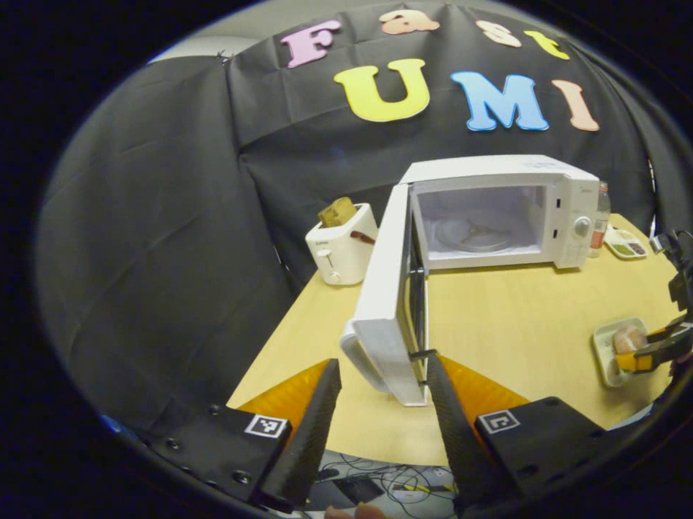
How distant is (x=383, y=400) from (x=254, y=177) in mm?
1015

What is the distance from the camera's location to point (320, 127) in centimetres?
74.0

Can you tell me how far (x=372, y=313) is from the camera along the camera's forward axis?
13.8 centimetres

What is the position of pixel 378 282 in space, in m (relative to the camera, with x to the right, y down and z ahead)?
(0.023, 0.019, 0.163)

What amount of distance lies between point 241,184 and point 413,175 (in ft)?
2.393

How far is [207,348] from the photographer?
687mm

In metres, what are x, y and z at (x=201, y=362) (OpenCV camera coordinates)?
(-0.557, 0.422, 0.650)

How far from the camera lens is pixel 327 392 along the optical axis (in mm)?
104

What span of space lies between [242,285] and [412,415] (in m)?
0.809

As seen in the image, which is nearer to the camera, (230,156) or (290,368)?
(290,368)

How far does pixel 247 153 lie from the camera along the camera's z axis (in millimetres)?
842

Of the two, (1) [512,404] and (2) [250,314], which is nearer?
(1) [512,404]

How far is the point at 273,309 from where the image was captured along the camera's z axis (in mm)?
980

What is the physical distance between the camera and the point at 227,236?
811mm

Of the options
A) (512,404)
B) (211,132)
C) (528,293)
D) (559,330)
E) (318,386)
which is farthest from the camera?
(211,132)

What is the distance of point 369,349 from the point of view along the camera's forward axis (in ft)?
0.502

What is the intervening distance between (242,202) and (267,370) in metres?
0.746

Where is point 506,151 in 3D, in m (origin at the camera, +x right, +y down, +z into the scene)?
(0.576, -0.471, 0.618)

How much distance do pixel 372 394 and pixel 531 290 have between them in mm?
385

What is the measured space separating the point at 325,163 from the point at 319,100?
0.303m

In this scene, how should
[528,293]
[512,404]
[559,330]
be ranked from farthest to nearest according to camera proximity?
[528,293] → [559,330] → [512,404]

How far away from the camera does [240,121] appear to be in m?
0.760
